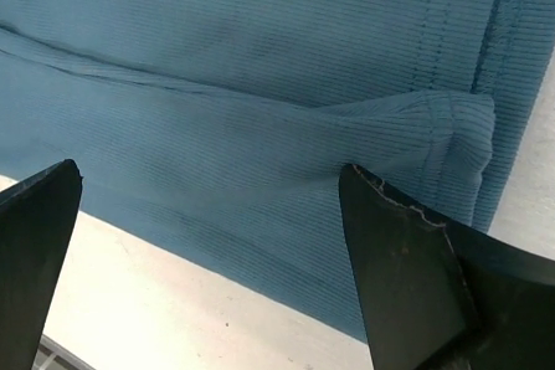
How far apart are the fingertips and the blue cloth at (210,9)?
2.4in
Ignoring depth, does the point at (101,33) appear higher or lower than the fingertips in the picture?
higher
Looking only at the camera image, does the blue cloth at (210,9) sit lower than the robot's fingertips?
no
